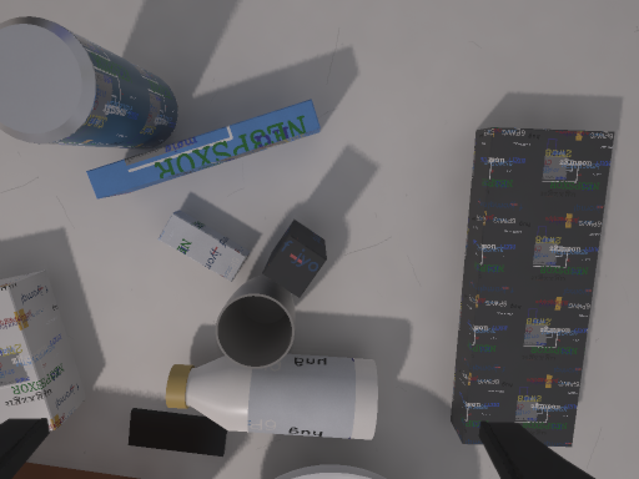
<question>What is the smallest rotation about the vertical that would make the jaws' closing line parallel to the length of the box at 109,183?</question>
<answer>18°.</answer>
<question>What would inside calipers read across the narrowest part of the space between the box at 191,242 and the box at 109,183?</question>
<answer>22 mm.</answer>
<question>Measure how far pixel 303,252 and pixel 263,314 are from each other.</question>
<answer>96 mm.</answer>
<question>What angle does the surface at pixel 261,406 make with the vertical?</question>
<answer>82°.</answer>
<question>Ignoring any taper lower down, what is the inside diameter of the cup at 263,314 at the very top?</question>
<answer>46 mm.</answer>
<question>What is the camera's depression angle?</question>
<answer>80°.</answer>
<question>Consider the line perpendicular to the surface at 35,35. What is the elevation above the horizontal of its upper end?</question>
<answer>90°.</answer>
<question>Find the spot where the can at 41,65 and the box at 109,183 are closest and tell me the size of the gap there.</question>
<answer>7 mm.</answer>
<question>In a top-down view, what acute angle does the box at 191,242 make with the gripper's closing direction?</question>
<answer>31°.</answer>
